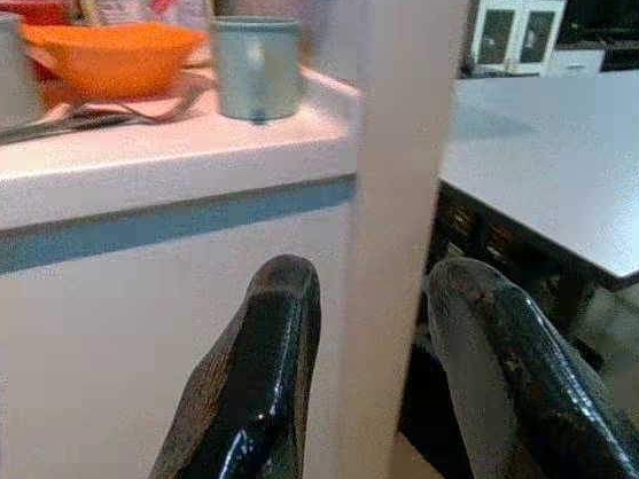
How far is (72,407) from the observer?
403 millimetres

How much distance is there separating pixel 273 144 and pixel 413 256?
0.678 ft

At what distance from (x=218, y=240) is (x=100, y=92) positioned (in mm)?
196

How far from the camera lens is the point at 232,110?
1.321 feet

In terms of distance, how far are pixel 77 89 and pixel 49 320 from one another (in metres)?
0.221

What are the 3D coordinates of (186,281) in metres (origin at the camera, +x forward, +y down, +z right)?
(0.390, 0.035, -0.110)

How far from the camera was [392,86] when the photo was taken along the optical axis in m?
0.375

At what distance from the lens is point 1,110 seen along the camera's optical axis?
1.220 feet

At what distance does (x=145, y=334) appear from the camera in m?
0.399

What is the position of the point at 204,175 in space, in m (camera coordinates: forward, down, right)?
(0.341, -0.046, -0.083)

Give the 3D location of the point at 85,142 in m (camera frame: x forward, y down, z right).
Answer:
(0.346, -0.071, -0.171)

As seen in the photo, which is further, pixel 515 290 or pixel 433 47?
pixel 433 47

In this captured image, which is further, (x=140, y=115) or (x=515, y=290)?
(x=140, y=115)

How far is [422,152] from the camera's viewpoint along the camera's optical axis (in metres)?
0.421

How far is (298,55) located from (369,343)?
315 millimetres

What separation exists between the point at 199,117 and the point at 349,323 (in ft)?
0.843

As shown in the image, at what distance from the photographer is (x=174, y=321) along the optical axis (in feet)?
1.329

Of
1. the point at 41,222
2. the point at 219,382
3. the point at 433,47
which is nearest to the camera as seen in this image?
the point at 219,382

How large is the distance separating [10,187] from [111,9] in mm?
361

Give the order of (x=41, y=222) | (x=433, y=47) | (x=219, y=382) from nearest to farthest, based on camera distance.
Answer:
(x=219, y=382) → (x=41, y=222) → (x=433, y=47)

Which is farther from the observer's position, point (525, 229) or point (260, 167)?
point (525, 229)

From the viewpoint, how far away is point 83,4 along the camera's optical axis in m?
0.544

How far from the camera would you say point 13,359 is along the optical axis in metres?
0.358
